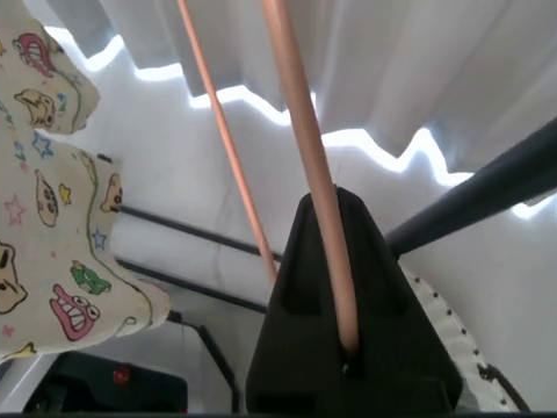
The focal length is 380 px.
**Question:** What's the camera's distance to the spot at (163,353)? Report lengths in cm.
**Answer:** 78.5 cm

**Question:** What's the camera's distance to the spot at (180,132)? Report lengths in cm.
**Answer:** 113.6 cm

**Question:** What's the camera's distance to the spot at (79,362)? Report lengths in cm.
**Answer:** 78.4 cm

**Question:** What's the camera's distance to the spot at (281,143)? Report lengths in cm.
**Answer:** 112.6 cm

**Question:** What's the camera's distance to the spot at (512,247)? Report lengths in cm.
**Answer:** 110.1 cm

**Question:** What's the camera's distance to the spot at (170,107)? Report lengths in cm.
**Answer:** 114.4 cm

